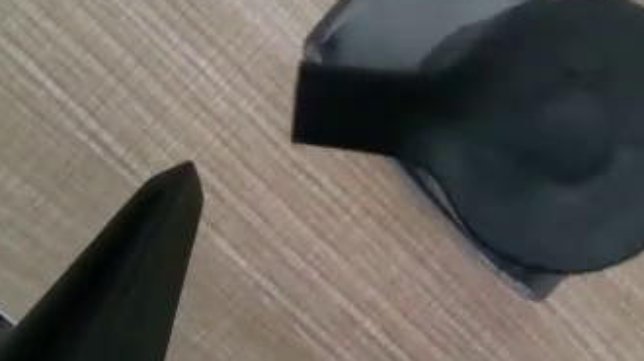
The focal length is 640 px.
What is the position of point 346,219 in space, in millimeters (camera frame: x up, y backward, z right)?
(-12, -199, 8)

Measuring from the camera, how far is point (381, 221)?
0.20m

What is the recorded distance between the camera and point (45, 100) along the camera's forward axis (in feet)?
0.64

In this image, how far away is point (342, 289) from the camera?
20.3 centimetres

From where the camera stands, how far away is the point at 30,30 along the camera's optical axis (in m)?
0.19

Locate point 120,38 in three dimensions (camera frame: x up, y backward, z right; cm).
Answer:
(4.1, -19.3, -5.7)

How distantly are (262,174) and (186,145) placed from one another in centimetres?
2.4

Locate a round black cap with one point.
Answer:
[566, 127]

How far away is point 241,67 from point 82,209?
0.210 ft

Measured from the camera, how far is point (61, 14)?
192 mm

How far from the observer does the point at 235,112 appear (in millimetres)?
195

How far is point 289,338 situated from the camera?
0.675ft

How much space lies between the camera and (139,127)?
19.6 cm

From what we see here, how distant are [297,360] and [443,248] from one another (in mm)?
60

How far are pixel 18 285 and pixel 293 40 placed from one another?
0.367 ft
